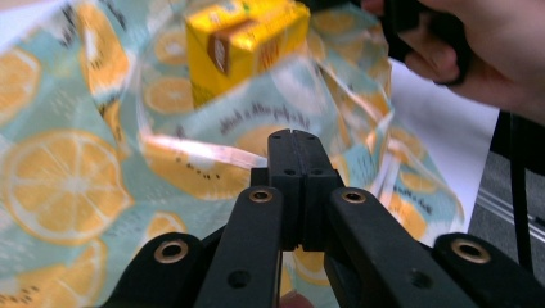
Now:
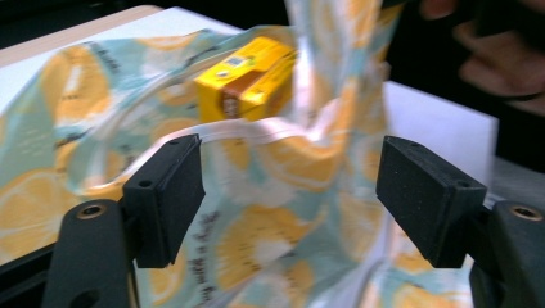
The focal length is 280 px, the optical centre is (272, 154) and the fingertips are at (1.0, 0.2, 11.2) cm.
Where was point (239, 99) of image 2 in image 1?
[229, 43]
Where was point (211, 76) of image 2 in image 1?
[201, 16]
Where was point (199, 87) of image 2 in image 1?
[189, 29]
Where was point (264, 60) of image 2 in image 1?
[260, 11]
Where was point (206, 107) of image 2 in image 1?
[197, 53]
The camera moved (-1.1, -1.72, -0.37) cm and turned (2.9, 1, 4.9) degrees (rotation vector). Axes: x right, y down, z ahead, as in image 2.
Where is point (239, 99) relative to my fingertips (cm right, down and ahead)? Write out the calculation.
Same point in image 1: (229, 43)
Lens distortion: small
Without the rotation = (229, 43) rotated by (-2.9, -1, -4.9) degrees = (216, 63)
Parallax in y = 63 − 99 = -36 px
Pixels from centre = 63 − 154 = -91 px
Depth = (focal length × move down − pixels from centre × move ahead) / parallax = (280 × (-1.72) − (-91) × (-0.37)) / (-36) = (-481.6 − 33.67) / (-36) = -515.27 / (-36) = 14.3 cm
Right of the camera = (x − centre x) × depth / focal length = (239 − 272) × 14.3 / 280 = -1.7 cm
Down from the camera = (y − centre y) × depth / focal length = (99 − 154) × 14.3 / 280 = -2.8 cm
From the fingertips = (right, down, depth) − fingertips = (-1.7, -2.8, 14.3) − (1.0, 0.2, 11.2) = (-2.7, -3.0, 3.1) cm
Between the fingers? no
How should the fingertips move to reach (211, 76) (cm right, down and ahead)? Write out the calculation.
Same point in image 1: (201, 16)
Lens distortion: small
Without the rotation = (201, 16) rotated by (-2.9, -1, -4.9) degrees = (187, 39)
Parallax in y = 39 − 76 = -37 px
Pixels from centre = 39 − 154 = -115 px
Depth = (focal length × move down − pixels from centre × move ahead) / parallax = (280 × (-1.72) − (-115) × (-0.37)) / (-37) = (-481.6 − 42.55) / (-37) = -524.15 / (-37) = 14.2 cm
Right of the camera = (x − centre x) × depth / focal length = (211 − 272) × 14.2 / 280 = -3.1 cm
Down from the camera = (y − centre y) × depth / focal length = (76 − 154) × 14.2 / 280 = -4.0 cm
From the fingertips = (right, down, depth) − fingertips = (-3.1, -4.0, 14.2) − (1.0, 0.2, 11.2) = (-4.1, -4.2, 3.0) cm
Between the fingers? no
